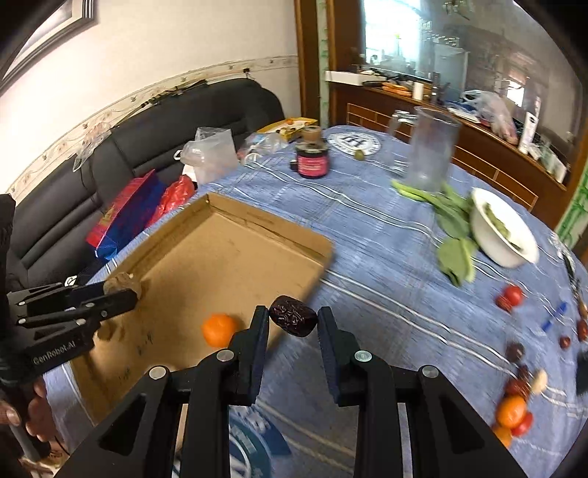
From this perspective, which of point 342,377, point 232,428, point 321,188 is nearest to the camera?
point 342,377

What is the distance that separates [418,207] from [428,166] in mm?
73

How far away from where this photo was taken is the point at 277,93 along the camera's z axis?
121.4 centimetres

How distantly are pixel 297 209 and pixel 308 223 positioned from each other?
36 millimetres

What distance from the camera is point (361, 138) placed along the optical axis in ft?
1.557

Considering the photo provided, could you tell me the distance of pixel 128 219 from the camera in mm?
569

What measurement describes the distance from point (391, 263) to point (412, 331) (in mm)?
87

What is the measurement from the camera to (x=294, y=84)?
1242mm

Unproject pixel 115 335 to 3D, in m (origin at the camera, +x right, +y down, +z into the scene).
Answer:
(-0.211, 0.099, 0.198)

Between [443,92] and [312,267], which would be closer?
[312,267]

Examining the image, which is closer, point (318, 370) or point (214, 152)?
point (318, 370)

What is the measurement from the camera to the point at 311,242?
0.241 m

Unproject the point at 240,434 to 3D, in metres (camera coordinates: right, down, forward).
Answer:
(-0.043, 0.154, 0.143)

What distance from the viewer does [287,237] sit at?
259 millimetres

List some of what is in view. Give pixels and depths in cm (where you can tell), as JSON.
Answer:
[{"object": "wooden counter", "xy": [441, 110]}, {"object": "cream wall", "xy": [183, 40]}, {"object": "black leather sofa", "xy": [176, 121], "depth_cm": 82.8}]

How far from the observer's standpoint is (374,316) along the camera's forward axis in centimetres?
21.0

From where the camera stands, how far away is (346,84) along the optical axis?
86.0 cm

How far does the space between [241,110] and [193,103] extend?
0.259 m
